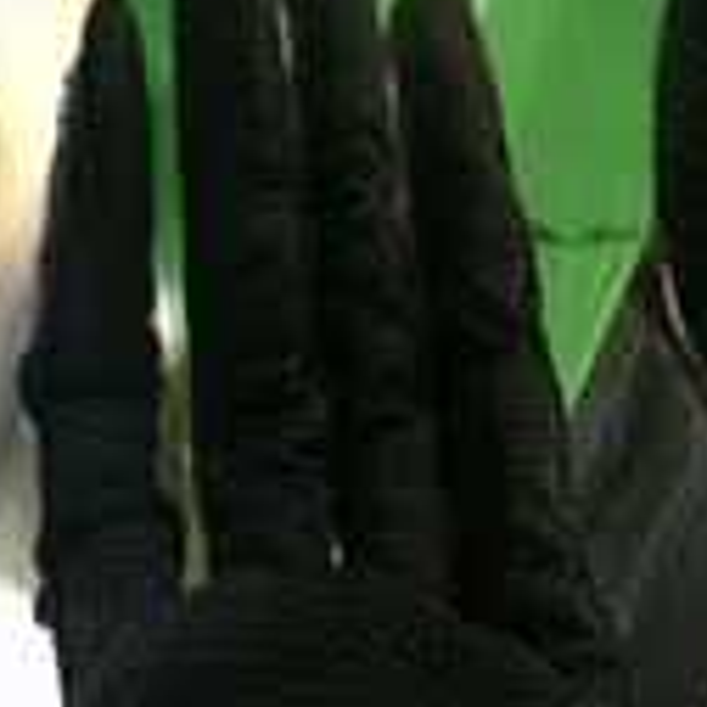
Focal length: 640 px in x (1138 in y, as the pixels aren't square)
Give me the range from the camera to pixel <524, 42>. 1.26 meters.
Determine whether pixel <603, 8> is located at a distance greater than 1.9 meters from the camera. Write 1 for yes and 0 for no. 0
I'd like the distance from the camera to pixel <2, 143>. 0.30 meters.
Say which is nearer to the lens: pixel <53, 14> or pixel <670, 603>. Pixel <53, 14>.
Tell me how far into the scene pixel <535, 81> sits, measured from the camera. 1.28 meters.
Report the depth value at pixel <620, 502>. 2.50 meters.
Estimate the true distance between pixel <535, 81> and pixel <53, 14>. 1.11 meters.
